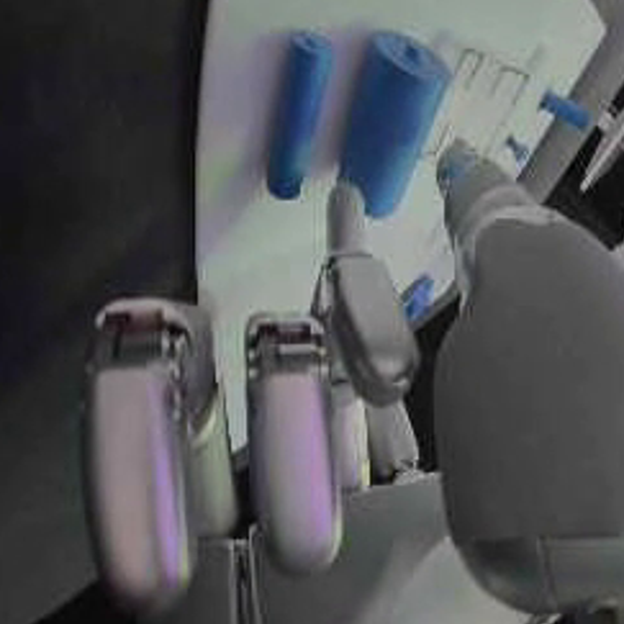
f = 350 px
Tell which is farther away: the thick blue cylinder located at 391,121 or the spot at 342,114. the spot at 342,114
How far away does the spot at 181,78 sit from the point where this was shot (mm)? 96mm
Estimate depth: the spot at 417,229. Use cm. 26.8cm
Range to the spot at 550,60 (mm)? 199mm
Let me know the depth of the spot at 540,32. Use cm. 16.7cm
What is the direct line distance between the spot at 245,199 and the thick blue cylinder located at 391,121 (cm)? 6.4cm
